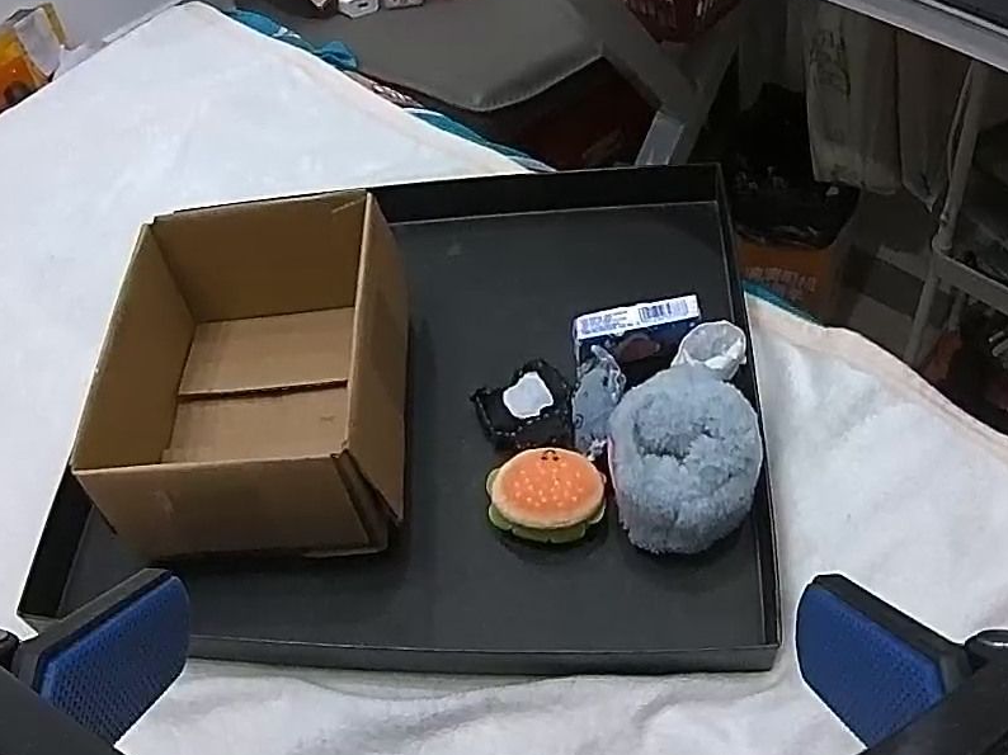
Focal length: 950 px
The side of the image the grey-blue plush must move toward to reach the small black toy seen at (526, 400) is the left.
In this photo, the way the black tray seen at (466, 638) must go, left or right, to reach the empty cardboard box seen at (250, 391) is left.
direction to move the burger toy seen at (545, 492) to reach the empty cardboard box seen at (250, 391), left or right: left
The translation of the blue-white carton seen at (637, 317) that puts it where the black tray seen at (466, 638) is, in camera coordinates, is 9 centimeters to the left, 16 centimeters down and 6 centimeters back.
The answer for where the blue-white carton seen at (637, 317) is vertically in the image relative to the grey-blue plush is up.
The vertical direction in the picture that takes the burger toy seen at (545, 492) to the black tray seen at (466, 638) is down.
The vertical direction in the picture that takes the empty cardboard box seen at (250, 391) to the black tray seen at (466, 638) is down.
